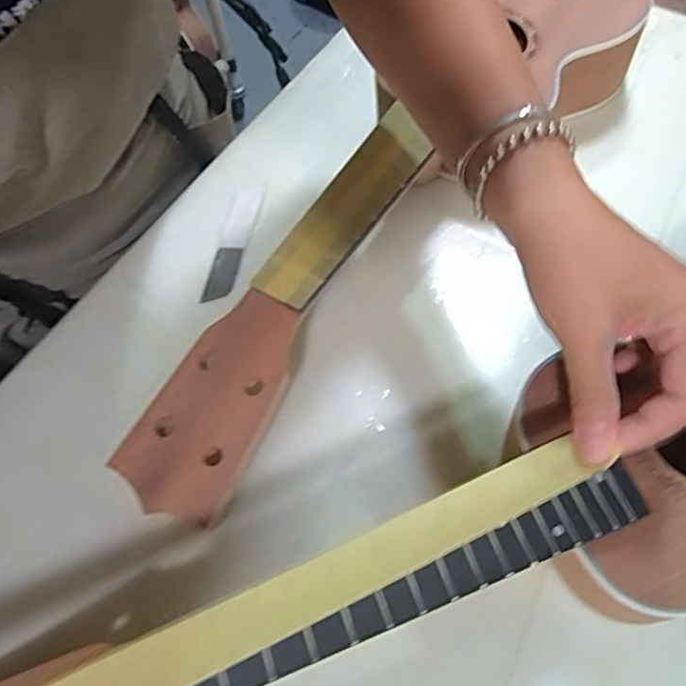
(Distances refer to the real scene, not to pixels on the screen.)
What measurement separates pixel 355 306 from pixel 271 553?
0.513ft

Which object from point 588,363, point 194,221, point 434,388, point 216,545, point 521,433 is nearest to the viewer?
point 588,363

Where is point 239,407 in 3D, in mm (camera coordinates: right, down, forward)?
(-51, 33, 336)

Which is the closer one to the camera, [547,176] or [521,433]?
[547,176]

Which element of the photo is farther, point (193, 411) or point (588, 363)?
point (193, 411)

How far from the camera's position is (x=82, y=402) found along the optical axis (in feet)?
1.249

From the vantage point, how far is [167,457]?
0.337 m

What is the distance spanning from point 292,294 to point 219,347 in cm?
4.9

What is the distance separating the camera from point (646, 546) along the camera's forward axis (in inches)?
9.82

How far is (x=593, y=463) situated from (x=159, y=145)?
0.351 metres

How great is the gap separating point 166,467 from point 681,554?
0.837ft

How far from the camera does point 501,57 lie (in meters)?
0.261

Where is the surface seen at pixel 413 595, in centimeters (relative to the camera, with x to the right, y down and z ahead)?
(3.2, 10.5, 25.3)

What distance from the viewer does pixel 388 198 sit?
35.4 centimetres

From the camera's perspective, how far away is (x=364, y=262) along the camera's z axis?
41.0cm

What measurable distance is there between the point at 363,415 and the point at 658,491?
6.38 inches

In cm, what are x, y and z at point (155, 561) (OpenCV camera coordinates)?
(-9.1, 11.1, 33.2)

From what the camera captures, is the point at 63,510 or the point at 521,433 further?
the point at 63,510

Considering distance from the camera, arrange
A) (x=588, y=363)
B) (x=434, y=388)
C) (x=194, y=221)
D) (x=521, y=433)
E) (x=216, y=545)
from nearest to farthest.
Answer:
(x=588, y=363) < (x=521, y=433) < (x=216, y=545) < (x=434, y=388) < (x=194, y=221)

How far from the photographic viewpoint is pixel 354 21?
1.039 feet

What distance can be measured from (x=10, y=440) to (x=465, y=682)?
277 mm

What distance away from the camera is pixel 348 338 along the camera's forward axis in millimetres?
378

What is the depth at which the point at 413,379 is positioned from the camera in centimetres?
36.5
